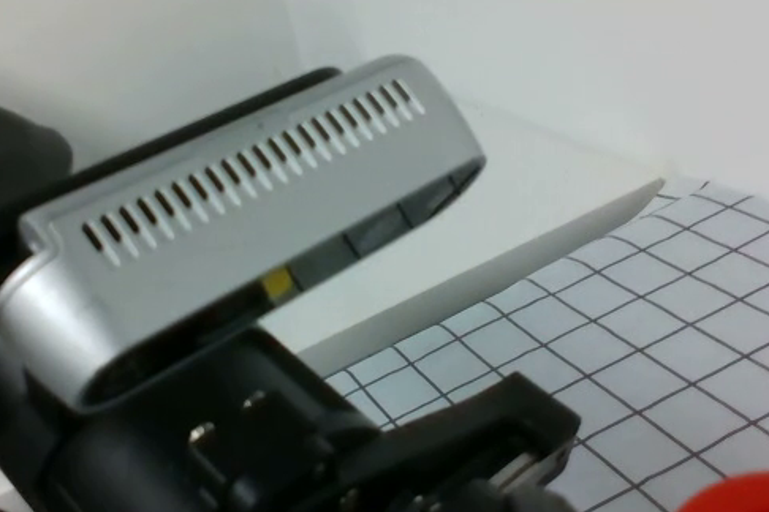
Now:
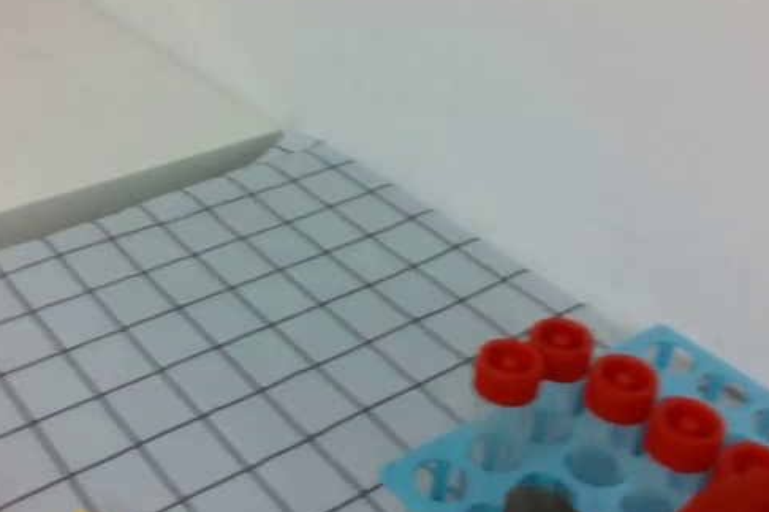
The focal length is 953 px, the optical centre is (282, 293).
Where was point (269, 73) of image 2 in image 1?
[639, 123]
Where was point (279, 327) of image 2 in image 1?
[701, 387]
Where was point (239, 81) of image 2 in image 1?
[607, 136]
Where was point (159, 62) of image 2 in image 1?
[519, 134]
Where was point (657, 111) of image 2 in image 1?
out of view
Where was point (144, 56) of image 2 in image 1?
[504, 131]
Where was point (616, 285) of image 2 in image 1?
out of view
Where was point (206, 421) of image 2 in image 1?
[640, 492]
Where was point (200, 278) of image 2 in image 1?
[603, 345]
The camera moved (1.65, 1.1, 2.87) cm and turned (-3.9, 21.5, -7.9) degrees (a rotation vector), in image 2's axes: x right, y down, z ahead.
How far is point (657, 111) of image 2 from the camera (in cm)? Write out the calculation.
Same point in image 1: out of view, so can't triangulate
Depth ≈ 52.9 cm
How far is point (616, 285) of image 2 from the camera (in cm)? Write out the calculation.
Same point in image 1: out of view, so can't triangulate
Depth ≈ 59.4 cm
